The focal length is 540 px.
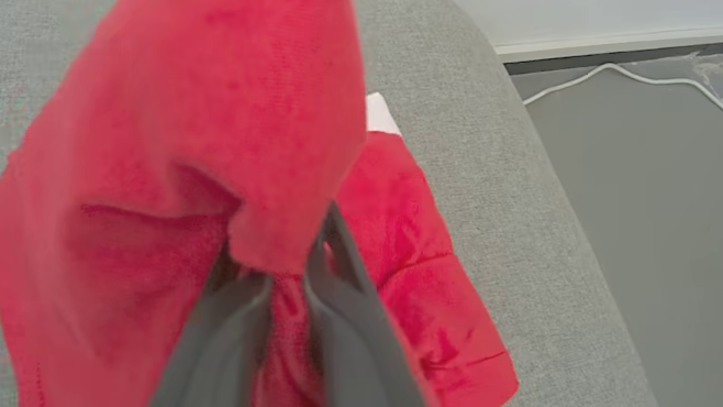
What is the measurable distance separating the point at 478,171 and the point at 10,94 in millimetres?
258

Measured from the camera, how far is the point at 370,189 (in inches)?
9.94

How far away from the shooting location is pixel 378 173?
25.8 cm

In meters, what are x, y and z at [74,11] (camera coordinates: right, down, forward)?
(-0.167, -0.112, 0.298)

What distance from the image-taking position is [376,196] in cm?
25.3

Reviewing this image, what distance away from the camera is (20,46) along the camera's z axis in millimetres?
276

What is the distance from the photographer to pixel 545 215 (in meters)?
0.324

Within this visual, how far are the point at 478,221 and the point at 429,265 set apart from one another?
0.067m

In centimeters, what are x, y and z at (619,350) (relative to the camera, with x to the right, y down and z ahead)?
(13.4, 7.7, 29.7)

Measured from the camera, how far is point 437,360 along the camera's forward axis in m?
0.229

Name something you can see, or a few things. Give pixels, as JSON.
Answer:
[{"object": "grey floor", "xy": [702, 252]}, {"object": "garment", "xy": [198, 121]}]

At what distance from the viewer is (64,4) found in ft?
0.980

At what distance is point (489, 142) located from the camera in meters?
0.338

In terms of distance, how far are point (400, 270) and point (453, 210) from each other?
7.2 centimetres
